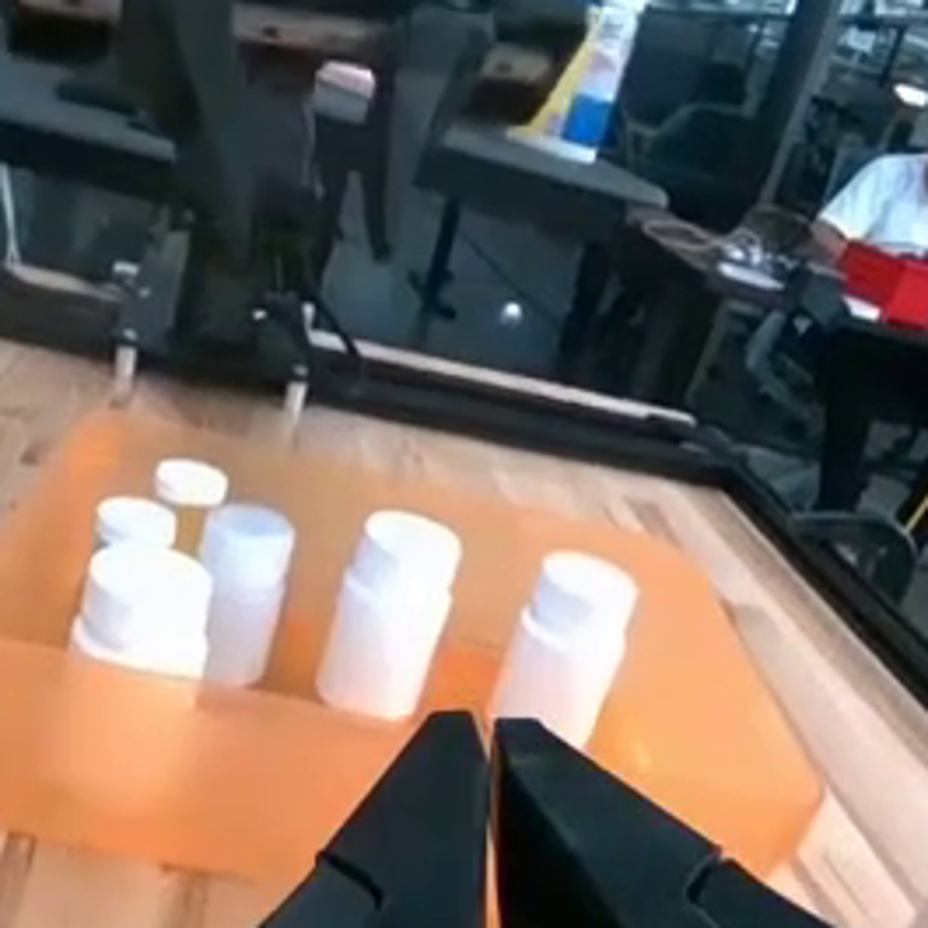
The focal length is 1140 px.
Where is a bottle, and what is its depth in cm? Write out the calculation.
Location: (569, 642)
Edge pixels: (520, 627), (618, 664)
Span in the image = √((618 − 520)² + (664 − 627)²) = 105 px
Real span ≈ 3.8 cm
Depth = focal length × real span / span in the image = 1140 × 3.8 / 105 = 41.3 cm
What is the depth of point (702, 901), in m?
0.067
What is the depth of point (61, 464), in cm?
42.3
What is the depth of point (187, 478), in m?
0.423
